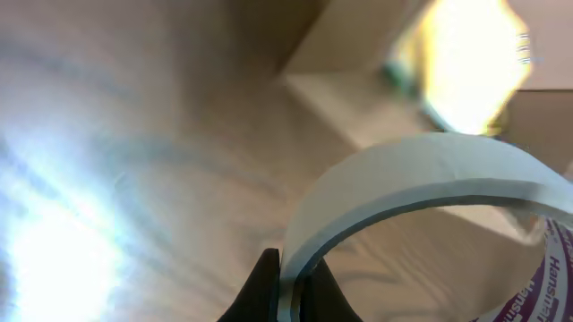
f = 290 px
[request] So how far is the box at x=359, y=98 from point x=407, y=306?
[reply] Looks like 0.246 meters.
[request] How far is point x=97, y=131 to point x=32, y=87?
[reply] I'd say 0.035 meters.
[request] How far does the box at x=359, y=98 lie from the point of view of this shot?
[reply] 0.232 meters, roughly.
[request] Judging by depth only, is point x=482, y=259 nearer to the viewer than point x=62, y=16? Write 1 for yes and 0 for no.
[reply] 0
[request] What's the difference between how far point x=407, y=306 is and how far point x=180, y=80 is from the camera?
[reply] Looks like 0.150 meters.
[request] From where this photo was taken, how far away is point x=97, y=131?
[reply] Close to 0.164 meters.
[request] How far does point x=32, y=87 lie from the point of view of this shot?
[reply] The depth is 0.147 meters.
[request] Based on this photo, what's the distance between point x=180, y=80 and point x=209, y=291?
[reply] Estimated: 0.152 meters.
